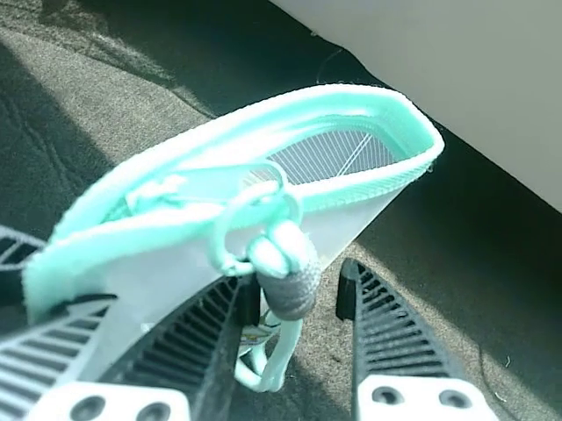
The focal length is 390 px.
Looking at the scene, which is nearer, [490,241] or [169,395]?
[169,395]

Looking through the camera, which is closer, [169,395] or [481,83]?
[169,395]

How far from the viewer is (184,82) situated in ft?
1.258

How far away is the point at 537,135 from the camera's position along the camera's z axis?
351 millimetres

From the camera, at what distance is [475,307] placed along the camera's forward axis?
319 millimetres

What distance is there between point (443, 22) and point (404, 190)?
0.500 feet

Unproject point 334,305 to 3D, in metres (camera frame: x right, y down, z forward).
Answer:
(0.033, 0.073, 0.305)

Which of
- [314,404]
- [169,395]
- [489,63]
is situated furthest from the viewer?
[489,63]

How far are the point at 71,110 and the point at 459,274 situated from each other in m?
0.363

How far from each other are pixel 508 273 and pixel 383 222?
11.3 cm

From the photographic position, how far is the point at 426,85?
0.402m

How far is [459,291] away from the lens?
324mm

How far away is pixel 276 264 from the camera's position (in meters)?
0.107

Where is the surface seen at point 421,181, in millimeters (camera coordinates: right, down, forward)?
(121, -27, 367)

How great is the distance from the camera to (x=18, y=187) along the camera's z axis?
0.310 metres

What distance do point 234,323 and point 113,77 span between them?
0.346 metres

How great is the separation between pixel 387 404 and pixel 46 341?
0.233 feet

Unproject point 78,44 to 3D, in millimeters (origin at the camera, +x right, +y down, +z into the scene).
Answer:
(-207, -163, 388)

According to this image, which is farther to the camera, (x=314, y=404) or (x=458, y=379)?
(x=314, y=404)

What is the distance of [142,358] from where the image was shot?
0.084m

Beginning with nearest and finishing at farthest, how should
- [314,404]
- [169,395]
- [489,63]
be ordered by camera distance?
[169,395], [314,404], [489,63]

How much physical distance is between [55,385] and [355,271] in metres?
0.083

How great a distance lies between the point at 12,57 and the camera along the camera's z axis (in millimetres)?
369
